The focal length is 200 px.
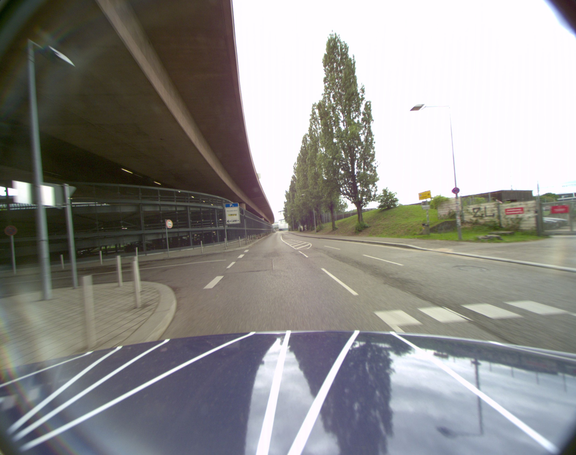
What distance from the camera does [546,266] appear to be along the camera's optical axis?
5.95 meters

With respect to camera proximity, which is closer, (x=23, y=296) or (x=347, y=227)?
(x=23, y=296)

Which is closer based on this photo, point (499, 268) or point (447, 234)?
point (499, 268)

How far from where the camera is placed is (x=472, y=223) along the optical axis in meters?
15.7

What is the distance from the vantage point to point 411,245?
1174cm

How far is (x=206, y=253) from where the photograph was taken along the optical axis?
50.9ft

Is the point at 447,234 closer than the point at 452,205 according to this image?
Yes

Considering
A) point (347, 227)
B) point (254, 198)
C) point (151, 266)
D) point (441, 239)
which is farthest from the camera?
point (254, 198)

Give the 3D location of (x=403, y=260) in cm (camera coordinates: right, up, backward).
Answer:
(464, -123, -819)

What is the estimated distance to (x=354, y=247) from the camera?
13.7 metres

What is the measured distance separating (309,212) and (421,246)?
45.6m

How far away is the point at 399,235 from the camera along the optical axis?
19211 mm

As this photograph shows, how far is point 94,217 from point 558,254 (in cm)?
2894

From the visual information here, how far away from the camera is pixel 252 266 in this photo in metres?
9.15

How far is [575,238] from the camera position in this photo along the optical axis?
34.6ft

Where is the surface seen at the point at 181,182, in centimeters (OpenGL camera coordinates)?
(-1435, 621, -2686)

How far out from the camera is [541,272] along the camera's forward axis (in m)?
5.56

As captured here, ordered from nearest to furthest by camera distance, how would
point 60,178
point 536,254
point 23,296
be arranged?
point 23,296
point 536,254
point 60,178

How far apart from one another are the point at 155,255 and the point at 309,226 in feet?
173

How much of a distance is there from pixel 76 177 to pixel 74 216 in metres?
13.0

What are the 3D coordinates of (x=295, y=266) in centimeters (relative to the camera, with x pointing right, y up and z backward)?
(29, -155, -867)

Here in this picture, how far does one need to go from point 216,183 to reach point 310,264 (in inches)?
946

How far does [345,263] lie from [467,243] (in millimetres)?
7805
